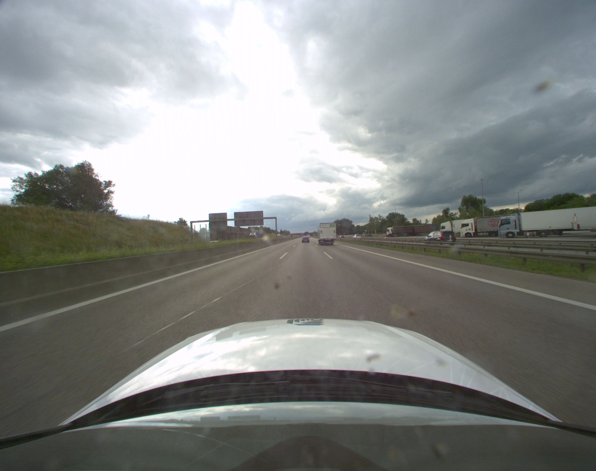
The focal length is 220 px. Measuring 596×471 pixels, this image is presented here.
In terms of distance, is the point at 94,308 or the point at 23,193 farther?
the point at 23,193

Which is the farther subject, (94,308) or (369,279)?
(369,279)

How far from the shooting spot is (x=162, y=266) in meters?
9.53

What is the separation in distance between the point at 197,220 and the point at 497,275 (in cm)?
6814

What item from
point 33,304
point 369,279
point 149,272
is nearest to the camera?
point 33,304

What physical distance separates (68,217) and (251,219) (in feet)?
122

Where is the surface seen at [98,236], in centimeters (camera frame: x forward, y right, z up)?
(4062, -3708, -38)

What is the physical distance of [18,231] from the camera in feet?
99.3

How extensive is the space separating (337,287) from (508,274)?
21.4 ft

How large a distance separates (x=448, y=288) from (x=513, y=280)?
2.78m

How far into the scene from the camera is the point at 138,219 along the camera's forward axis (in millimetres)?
58818

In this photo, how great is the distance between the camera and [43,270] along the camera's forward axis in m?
5.27

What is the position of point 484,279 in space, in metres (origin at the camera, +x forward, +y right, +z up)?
(7.18, 5.87, -1.44)

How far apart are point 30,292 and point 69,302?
73 centimetres

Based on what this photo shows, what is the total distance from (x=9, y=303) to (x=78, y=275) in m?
1.54

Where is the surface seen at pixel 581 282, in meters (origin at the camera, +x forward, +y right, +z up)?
(6.45, 8.07, -1.38)

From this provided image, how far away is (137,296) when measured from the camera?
6030 millimetres

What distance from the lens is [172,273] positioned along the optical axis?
996 cm

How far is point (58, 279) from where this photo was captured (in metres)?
5.56

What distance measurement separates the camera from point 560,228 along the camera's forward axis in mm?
32920

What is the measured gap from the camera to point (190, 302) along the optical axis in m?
5.23

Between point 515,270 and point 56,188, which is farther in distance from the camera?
point 56,188

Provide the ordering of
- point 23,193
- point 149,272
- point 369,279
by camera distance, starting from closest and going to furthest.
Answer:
1. point 369,279
2. point 149,272
3. point 23,193
